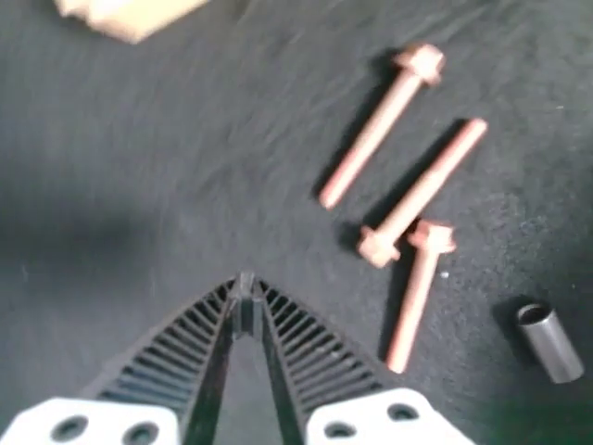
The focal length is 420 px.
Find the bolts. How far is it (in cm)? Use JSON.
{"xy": [381, 125], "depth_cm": 17.6}
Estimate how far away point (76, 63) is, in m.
0.18
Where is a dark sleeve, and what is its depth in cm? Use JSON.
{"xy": [547, 341], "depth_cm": 18.6}
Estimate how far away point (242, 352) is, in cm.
20.9
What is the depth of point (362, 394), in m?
0.08
